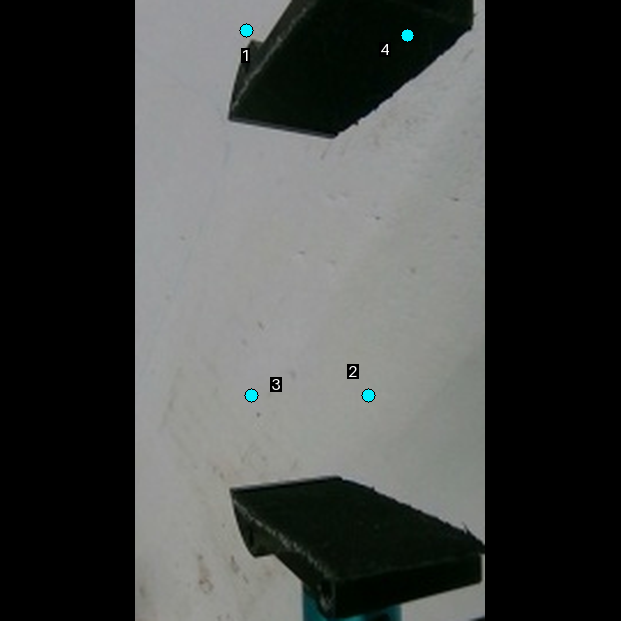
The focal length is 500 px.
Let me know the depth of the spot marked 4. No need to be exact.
0.09 m.
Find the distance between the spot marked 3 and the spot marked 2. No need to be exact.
0.07 m.
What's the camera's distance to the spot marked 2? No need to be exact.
0.20 m.
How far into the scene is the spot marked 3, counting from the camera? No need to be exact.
0.25 m.
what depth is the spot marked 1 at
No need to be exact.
0.27 m.
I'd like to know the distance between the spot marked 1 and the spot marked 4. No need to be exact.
0.22 m.
